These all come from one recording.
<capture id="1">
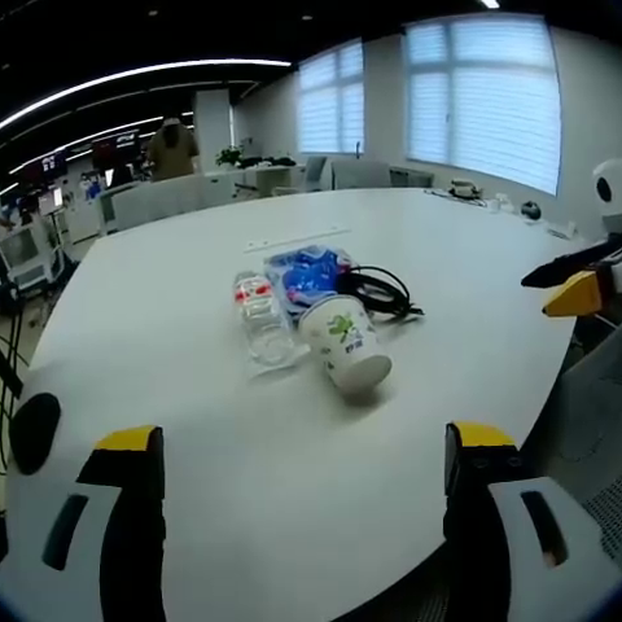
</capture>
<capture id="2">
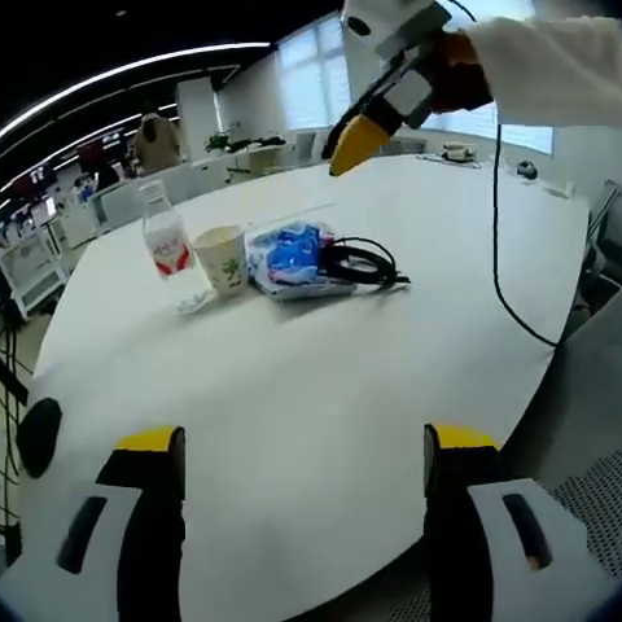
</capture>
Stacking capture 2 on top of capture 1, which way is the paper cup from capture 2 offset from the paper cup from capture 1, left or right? left
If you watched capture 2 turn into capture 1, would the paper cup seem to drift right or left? right
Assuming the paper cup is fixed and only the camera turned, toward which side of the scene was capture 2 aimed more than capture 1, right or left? right
